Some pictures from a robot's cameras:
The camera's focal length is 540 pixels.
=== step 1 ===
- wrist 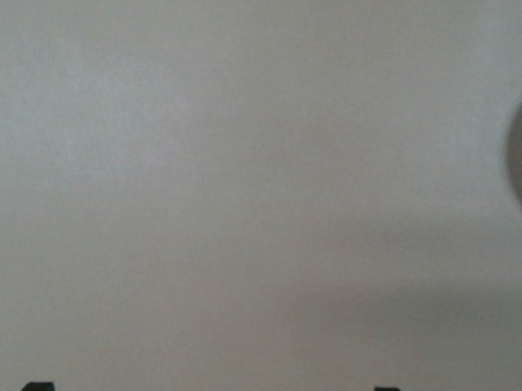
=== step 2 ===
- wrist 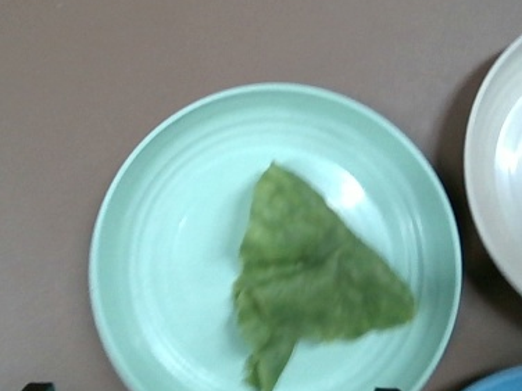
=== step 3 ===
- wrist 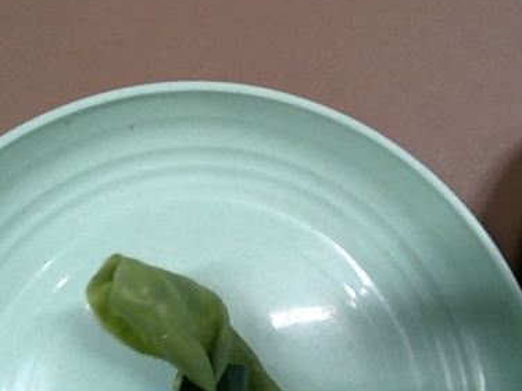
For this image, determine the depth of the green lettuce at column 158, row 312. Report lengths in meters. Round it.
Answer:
0.13 meters
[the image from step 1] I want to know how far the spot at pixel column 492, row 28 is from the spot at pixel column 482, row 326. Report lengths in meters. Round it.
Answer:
0.34 meters
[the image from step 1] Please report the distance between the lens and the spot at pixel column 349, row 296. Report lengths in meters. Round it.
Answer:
0.62 meters
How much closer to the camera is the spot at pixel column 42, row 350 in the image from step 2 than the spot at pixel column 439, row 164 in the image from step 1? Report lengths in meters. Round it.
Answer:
0.32 meters
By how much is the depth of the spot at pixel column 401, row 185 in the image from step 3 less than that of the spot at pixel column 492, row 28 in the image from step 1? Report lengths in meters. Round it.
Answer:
0.44 meters
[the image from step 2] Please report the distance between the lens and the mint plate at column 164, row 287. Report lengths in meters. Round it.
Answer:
0.30 meters
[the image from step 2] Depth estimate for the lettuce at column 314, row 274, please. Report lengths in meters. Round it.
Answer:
0.29 meters
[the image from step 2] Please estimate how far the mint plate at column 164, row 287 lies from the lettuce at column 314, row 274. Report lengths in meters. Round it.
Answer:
0.08 meters
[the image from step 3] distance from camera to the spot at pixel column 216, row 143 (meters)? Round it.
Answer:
0.17 meters
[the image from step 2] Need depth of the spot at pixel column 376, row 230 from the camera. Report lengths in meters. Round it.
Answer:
0.31 meters
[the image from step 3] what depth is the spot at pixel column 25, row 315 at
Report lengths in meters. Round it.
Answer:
0.16 meters
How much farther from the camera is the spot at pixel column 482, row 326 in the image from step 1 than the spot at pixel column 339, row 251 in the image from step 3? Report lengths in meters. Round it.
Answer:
0.45 meters
